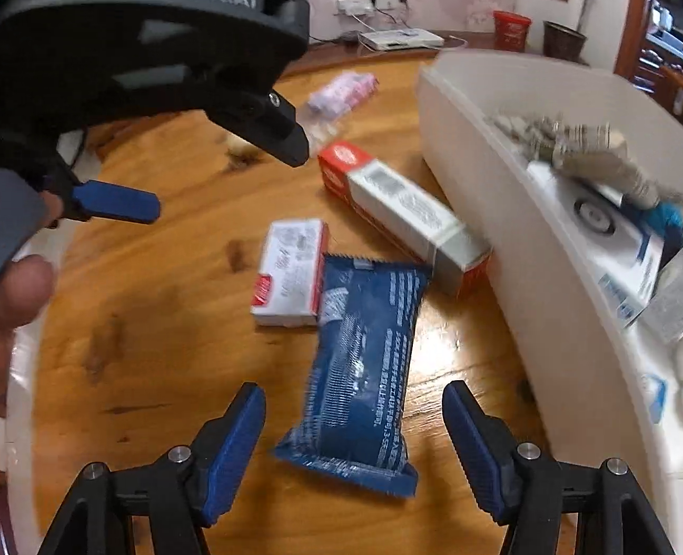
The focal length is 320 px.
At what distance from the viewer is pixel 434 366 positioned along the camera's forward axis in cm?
16.1

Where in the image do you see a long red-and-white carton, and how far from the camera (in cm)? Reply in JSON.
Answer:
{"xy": [404, 210], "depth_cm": 17.8}

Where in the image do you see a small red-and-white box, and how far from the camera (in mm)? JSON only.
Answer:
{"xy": [290, 273], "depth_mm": 188}

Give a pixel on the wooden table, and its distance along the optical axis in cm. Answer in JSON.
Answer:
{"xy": [151, 310], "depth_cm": 20.8}

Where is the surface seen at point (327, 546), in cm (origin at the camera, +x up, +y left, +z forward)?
(-12.8, 0.8, 11.7)

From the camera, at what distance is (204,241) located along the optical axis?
0.775ft

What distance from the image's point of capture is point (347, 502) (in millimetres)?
129

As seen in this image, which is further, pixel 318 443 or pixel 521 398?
pixel 521 398

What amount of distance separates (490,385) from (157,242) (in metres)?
0.27

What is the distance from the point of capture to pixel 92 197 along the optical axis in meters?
0.13

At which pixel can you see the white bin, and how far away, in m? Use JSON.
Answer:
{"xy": [562, 257], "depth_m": 0.094}

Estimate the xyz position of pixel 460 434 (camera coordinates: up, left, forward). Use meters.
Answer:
(-0.051, -0.039, 0.093)

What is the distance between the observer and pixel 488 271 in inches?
6.69

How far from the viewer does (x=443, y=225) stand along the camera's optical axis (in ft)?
0.55

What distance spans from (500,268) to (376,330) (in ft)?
0.24

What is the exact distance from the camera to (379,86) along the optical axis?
0.35 m

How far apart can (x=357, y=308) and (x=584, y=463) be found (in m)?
0.12

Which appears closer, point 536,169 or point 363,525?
point 363,525

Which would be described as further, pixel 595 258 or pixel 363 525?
pixel 595 258

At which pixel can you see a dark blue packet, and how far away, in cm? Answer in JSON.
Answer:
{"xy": [364, 368], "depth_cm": 13.2}

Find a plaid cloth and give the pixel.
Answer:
[577,147]

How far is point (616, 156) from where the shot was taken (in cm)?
13.1

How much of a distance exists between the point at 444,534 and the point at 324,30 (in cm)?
185.3
